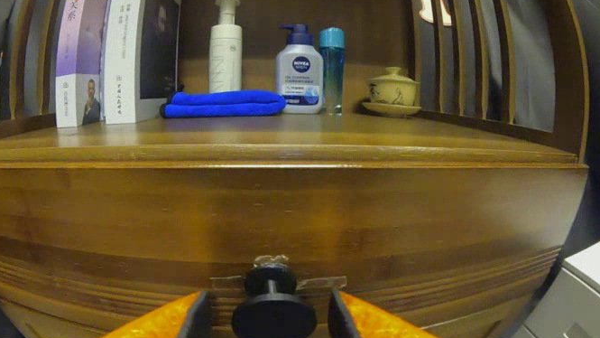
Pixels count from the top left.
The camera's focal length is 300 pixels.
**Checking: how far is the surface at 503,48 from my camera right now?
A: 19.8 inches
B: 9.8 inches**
B

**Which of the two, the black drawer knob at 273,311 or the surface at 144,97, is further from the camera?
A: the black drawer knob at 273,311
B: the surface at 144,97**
B

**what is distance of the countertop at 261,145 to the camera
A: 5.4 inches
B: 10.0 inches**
A

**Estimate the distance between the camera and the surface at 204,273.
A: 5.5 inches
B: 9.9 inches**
A

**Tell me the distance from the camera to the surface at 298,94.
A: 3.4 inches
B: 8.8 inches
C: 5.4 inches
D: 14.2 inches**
D

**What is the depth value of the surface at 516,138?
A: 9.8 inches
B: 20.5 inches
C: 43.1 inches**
A

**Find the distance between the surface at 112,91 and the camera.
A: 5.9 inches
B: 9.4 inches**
B

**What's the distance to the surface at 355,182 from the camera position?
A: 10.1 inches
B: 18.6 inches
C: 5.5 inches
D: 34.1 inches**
C

